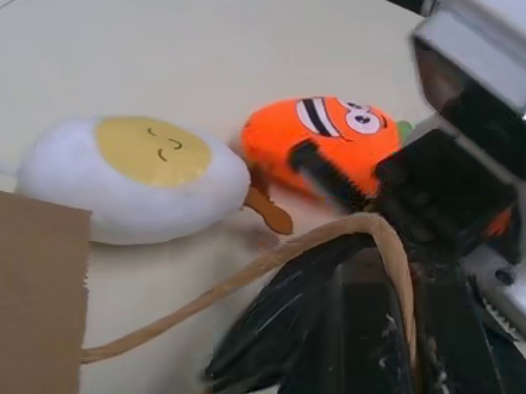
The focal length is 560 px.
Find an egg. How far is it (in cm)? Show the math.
Location: (153, 180)
Opposite edges: (17, 180), (250, 180)
Size in the image = 250 - 17 = 233 px
Real size ≈ 10.4 cm
Depth = focal length · real size / size in the image = 560 · 10.4 / 233 = 25.0 cm
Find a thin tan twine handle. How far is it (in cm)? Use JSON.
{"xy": [371, 225], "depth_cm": 9.4}
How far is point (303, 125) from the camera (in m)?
0.338
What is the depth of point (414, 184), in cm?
19.1
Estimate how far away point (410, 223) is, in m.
0.187
